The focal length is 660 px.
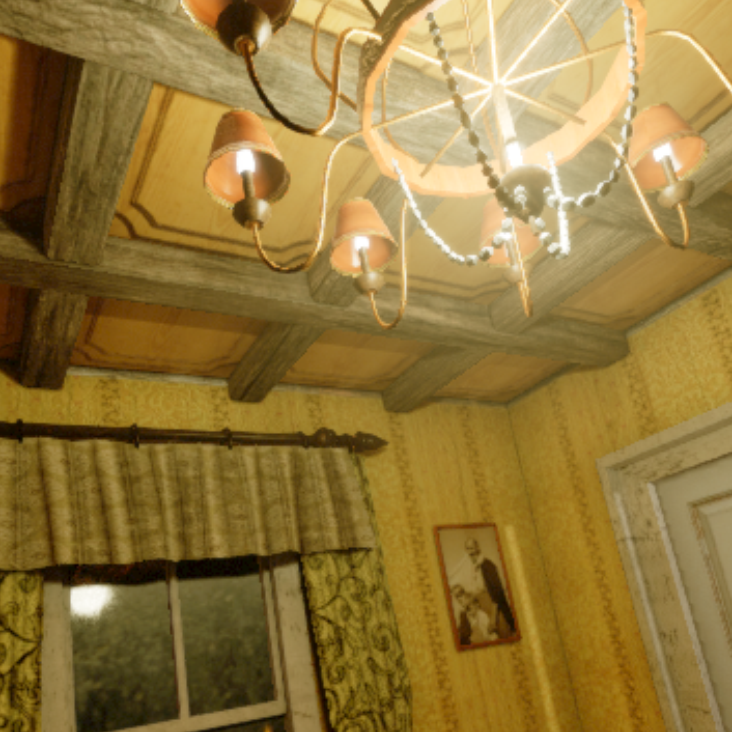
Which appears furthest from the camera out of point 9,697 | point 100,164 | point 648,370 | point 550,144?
point 648,370

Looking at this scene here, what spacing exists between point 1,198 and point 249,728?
208 cm

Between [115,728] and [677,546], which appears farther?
[677,546]

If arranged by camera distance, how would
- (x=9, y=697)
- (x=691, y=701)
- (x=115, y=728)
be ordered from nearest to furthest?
(x=9, y=697) < (x=115, y=728) < (x=691, y=701)

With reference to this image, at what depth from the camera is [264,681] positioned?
2638 mm

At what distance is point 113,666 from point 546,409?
2.56 metres

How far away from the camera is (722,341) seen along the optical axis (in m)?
2.93

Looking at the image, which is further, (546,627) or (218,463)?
(546,627)

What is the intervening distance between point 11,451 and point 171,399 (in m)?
0.72

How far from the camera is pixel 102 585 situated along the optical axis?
2515 millimetres

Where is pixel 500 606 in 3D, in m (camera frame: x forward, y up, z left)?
(3.31, -1.27, -0.71)

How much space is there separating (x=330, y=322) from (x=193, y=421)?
84 centimetres

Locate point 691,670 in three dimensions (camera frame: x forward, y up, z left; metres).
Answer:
(2.78, -1.38, -1.47)

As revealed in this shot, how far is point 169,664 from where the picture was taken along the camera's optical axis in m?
2.49

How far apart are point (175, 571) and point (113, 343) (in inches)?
37.4

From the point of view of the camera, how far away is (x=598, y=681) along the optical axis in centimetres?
318

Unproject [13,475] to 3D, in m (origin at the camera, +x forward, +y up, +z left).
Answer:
(2.33, -0.40, 1.25)

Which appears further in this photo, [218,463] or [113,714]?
[218,463]

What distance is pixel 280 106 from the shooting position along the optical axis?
1652mm

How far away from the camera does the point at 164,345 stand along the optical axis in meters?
2.77

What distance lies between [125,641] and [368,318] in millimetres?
1571

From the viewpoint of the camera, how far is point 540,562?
11.8ft

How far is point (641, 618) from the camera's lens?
2.98m
